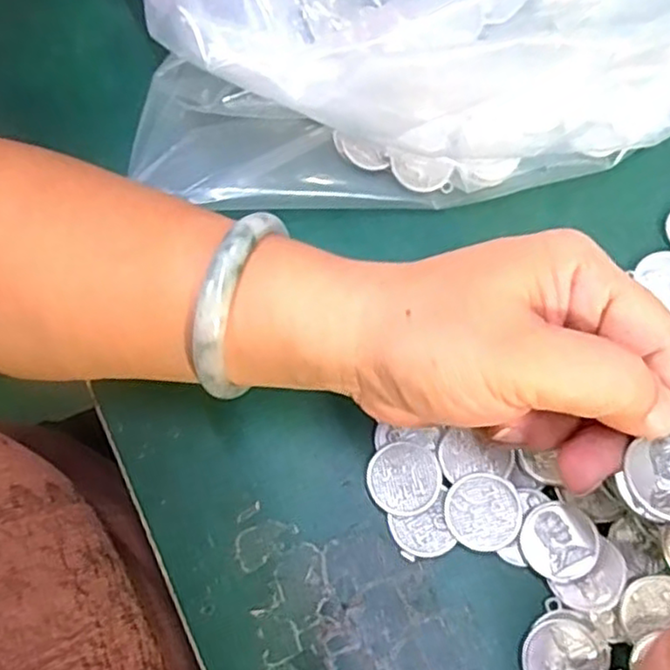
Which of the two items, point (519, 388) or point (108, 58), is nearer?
point (519, 388)

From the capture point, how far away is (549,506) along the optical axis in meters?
0.27

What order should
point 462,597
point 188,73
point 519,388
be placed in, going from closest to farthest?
point 519,388
point 462,597
point 188,73

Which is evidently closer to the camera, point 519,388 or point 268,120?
point 519,388

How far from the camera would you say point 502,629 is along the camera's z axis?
10.19 inches

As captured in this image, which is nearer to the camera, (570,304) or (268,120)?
(570,304)

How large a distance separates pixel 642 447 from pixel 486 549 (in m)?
0.09

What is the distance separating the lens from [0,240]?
0.23 meters

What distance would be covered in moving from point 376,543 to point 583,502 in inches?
3.31

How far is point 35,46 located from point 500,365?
0.30 metres

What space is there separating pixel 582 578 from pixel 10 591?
0.20 metres

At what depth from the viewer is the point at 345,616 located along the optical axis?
262 mm

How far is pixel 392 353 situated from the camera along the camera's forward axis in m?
0.20

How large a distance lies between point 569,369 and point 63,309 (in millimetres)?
166

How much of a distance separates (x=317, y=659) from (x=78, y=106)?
278 millimetres

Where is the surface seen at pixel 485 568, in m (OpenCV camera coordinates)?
(0.059, 0.091, 0.264)

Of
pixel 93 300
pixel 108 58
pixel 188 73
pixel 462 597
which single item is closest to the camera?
pixel 93 300

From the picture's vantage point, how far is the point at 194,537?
0.895ft

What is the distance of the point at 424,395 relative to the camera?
0.644ft

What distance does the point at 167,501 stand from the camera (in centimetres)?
27.8

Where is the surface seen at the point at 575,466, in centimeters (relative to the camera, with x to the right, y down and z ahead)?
(7.3, 4.0, 20.5)

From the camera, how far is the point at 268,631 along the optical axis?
261mm

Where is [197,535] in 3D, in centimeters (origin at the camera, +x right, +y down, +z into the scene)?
(-5.5, 8.1, 27.3)
